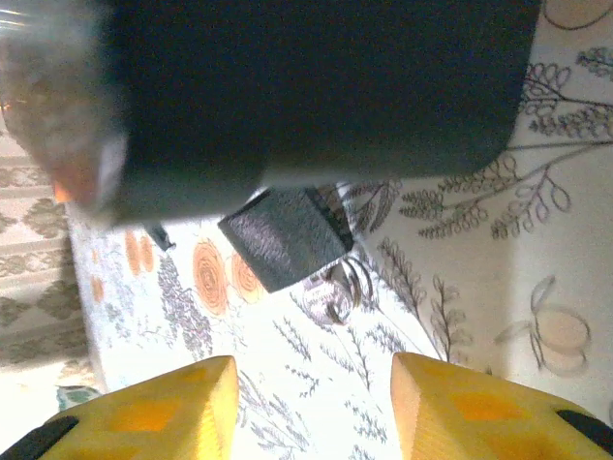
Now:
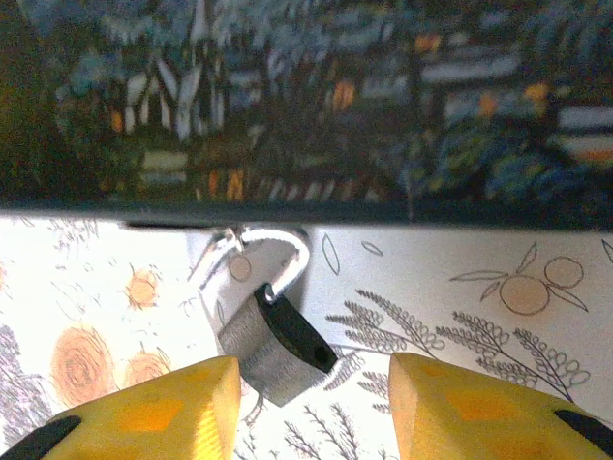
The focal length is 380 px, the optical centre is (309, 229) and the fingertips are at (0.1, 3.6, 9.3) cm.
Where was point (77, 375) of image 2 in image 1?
[207, 280]
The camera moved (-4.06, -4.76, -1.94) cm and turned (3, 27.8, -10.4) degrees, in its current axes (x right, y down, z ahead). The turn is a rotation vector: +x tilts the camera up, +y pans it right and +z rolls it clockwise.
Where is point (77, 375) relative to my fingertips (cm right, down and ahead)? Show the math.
Same point in image 1: (207, 280)
Lens distortion: small
Without the rotation = (207, 280) rotated by (-3, -27.8, 10.4) degrees = (-58, 274)
Disparity in x = -58 - 77 = -135 px
Pixels from centre = -58 - 309 = -367 px
Depth = (focal length * move right - pixels from centre * move ahead) / disparity = (380 * (-4.06) - (-367) * (-1.94)) / (-135) = (-1542.8 - 711.98) / (-135) = -2254.78 / (-135) = 16.7 cm
Right of the camera ~ -10.4 cm
Down from the camera ~ 6.5 cm
From the fingertips = (right, down, depth) - fingertips = (-10.4, 6.5, 16.7) - (0.1, 3.6, 9.3) = (-10.5, 2.9, 7.4) cm
Between the fingers? no
